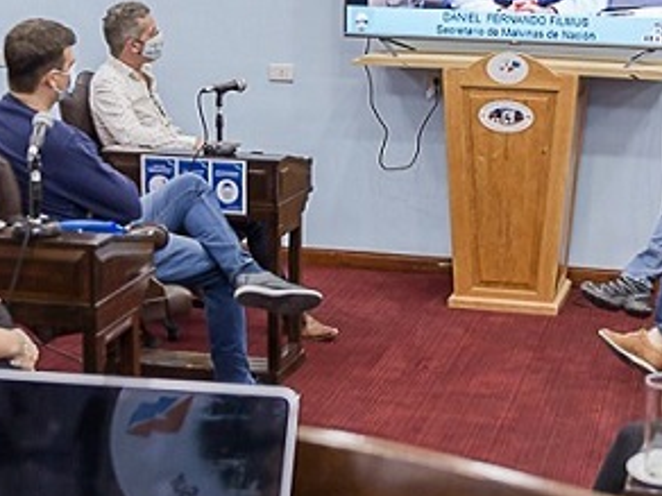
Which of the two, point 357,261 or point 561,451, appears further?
point 357,261

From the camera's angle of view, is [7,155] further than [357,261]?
No

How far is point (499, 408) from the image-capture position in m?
5.16

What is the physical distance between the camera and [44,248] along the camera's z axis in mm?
4262

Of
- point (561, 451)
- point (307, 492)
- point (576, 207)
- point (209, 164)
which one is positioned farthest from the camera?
point (576, 207)

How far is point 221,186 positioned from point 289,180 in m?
0.27

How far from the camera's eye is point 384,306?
648 cm

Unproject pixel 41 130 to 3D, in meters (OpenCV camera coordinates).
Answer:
(-0.83, -0.34, 4.66)

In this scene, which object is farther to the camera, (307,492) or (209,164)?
(209,164)

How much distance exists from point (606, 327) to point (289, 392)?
4.91 metres

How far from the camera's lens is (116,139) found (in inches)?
236

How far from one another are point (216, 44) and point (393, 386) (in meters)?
2.34

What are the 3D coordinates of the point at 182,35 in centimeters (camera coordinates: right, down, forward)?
(-66, -95, 718)

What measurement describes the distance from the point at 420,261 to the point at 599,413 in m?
2.08

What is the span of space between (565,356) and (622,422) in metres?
0.77

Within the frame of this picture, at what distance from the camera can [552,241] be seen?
6.34m

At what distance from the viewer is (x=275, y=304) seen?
508cm

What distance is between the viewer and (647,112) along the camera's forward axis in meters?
6.74

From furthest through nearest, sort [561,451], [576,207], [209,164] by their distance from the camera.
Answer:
[576,207] → [209,164] → [561,451]

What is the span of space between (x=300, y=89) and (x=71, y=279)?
2979 mm

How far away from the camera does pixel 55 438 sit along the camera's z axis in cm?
145

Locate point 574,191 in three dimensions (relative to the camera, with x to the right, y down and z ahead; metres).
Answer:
(1.03, -0.24, 6.86)

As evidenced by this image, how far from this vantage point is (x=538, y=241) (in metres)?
6.35
